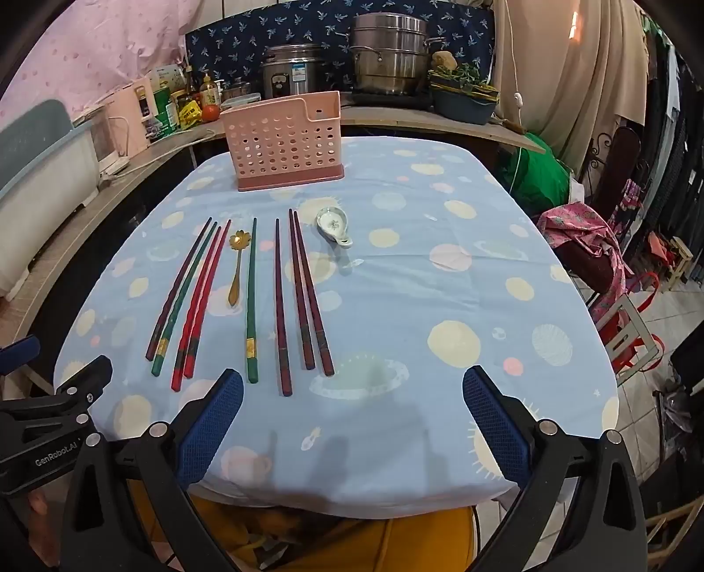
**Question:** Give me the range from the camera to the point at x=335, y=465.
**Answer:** Judging by eye, the point at x=335, y=465 is 15.9 cm from the camera.

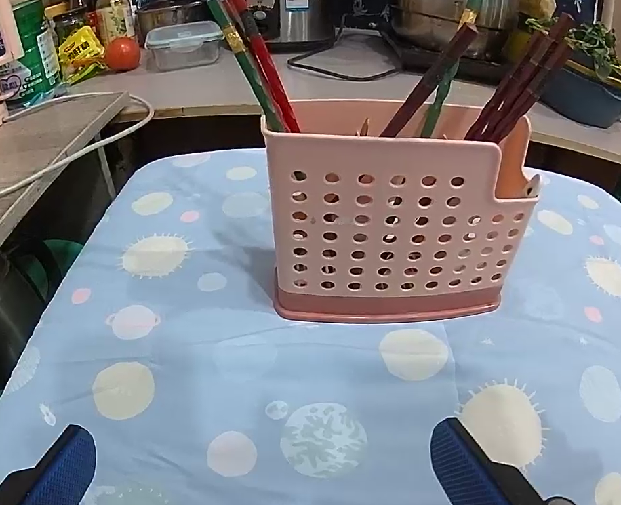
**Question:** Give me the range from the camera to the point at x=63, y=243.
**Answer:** Judging by eye, the point at x=63, y=243 is 62.4 cm from the camera.

